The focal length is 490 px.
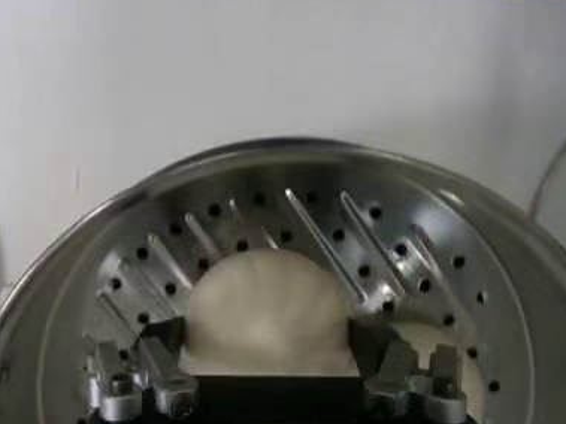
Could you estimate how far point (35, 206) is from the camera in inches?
15.38

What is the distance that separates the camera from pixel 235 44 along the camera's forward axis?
39.1cm

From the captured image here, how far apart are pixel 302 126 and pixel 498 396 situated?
237 millimetres

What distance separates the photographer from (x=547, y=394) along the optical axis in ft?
0.910

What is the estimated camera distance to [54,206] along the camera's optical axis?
392 millimetres

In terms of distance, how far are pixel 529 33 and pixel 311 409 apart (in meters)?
0.385

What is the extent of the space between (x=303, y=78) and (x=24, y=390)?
29.7 cm

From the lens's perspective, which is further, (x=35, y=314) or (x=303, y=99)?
(x=303, y=99)

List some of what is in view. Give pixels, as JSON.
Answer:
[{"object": "baozi", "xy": [265, 308]}]

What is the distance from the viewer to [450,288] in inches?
11.07

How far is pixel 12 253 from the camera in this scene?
1.295 feet

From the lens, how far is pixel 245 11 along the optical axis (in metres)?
0.389

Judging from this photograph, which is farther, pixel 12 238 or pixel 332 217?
pixel 12 238

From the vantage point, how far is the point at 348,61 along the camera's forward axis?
403mm

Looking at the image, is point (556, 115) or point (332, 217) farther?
point (556, 115)

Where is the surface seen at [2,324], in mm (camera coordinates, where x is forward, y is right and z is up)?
(194, -117, -47)

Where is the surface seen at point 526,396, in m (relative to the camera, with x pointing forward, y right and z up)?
(0.289, 0.138, -0.105)

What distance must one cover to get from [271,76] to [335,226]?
0.177m
